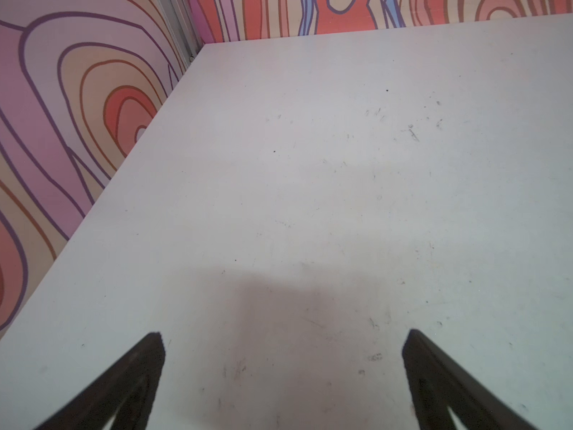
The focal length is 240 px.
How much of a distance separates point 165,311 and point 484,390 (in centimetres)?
17.8

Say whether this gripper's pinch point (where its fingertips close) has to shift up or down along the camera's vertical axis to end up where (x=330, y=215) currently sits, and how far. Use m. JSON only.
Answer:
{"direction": "up", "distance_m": 0.049}

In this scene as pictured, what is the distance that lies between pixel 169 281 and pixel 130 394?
0.119m

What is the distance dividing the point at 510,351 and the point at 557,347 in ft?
0.077

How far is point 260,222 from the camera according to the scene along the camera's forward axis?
202mm

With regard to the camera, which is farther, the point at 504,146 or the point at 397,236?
the point at 504,146

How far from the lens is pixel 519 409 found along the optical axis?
12.5 cm

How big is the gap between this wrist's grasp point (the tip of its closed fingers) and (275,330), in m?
0.066

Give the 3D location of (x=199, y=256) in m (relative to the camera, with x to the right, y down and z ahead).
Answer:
(-0.071, 0.031, 0.193)

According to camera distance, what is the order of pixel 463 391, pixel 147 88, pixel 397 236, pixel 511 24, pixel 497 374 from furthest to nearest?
pixel 147 88
pixel 511 24
pixel 397 236
pixel 497 374
pixel 463 391

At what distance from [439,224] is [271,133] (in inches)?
6.92

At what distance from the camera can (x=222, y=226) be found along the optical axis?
8.09 inches

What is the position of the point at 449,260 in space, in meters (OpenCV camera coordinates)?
(0.109, 0.029, 0.167)

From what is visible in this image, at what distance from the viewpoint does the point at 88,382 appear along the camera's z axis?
0.509 feet

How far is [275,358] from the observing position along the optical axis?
5.88 inches

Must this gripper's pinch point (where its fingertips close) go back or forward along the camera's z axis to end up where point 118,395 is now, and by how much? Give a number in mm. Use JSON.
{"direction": "back", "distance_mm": 27}

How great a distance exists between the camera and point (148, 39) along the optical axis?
0.362 m

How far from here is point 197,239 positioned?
20.2cm

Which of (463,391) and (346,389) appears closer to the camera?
(463,391)

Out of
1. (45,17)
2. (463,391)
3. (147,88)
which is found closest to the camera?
(463,391)

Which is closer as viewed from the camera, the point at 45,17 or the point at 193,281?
the point at 193,281

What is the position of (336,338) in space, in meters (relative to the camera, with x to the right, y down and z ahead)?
(0.030, 0.071, 0.151)

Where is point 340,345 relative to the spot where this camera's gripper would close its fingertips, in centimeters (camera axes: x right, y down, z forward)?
(3.7, 2.5, 5.4)

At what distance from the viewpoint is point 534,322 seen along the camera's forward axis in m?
0.143

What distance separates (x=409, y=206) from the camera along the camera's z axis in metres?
0.192

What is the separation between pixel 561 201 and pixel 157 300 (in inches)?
11.88

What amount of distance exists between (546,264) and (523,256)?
0.037 feet
